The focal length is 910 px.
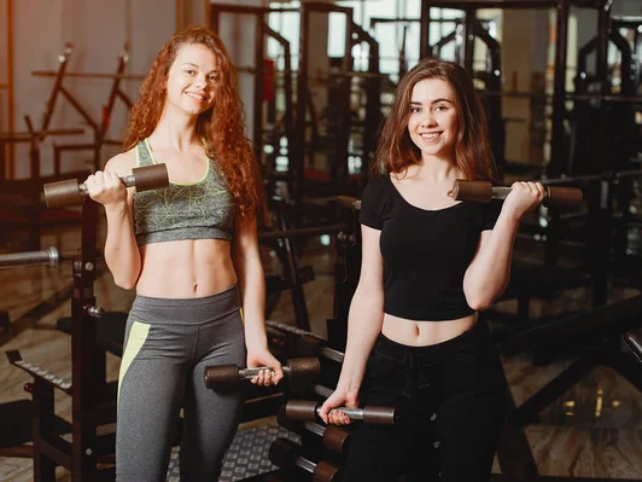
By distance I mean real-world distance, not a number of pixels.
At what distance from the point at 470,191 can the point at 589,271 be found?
2.88 meters

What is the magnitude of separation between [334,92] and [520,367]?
16.1 ft

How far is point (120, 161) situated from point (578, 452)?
2145 millimetres

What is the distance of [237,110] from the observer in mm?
1996

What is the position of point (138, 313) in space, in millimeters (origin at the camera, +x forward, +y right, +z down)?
(1861, -374, 148)

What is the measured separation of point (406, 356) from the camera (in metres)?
1.91

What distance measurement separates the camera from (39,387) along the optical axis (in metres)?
2.48

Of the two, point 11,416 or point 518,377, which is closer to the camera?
point 11,416

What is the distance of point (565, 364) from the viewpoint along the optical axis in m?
4.29

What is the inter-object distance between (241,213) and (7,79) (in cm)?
624

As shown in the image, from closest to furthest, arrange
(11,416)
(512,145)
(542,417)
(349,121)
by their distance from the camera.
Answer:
(11,416)
(542,417)
(349,121)
(512,145)

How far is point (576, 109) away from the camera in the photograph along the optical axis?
7084mm

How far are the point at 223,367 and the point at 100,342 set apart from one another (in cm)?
119

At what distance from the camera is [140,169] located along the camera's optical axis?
5.68 ft

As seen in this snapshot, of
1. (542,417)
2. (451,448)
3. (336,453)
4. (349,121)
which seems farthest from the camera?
(349,121)

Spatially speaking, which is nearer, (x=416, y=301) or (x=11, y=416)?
(x=416, y=301)

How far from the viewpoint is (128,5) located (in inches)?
327

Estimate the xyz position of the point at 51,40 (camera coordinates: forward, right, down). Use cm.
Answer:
(781, -231, -172)

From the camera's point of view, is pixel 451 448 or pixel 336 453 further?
pixel 336 453

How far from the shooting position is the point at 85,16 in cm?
805

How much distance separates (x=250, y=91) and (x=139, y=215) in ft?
22.5

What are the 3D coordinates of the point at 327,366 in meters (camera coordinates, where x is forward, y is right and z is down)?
(2.41, 0.02, 0.33)

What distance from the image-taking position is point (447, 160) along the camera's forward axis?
1.99 m
